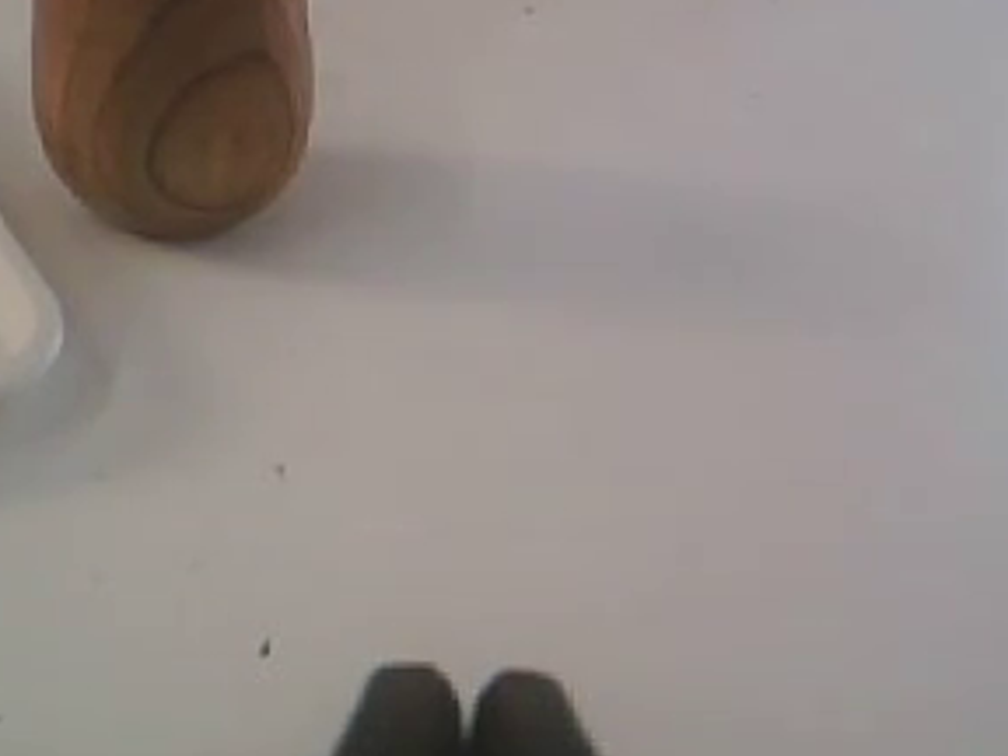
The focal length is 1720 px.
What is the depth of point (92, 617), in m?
0.364
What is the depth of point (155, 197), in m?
0.480
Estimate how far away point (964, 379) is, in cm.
46.5
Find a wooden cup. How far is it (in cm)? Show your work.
Location: (169, 54)
Endpoints: (33, 64), (313, 64)
Apparent size = 313 - 33 = 280 px
True size: about 7.8 cm
Depth = focal length * true size / apparent size = 1720 * 7.8 / 280 = 47.9 cm
